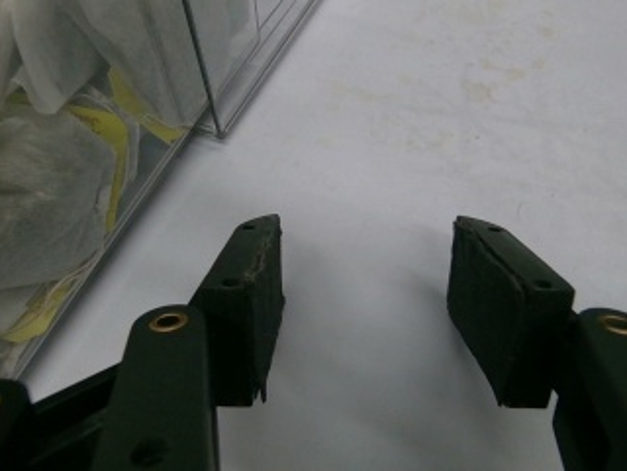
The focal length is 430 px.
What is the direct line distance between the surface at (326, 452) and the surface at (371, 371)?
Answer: 0.021 m
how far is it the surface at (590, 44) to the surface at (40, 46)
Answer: 0.188 m
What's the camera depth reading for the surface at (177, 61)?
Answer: 0.108 m
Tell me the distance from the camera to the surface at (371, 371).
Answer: 0.103 m
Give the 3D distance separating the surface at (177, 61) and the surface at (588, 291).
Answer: 0.124 m
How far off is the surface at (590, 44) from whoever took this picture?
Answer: 0.165 m
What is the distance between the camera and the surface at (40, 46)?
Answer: 0.079 m
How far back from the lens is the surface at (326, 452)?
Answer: 0.094 m
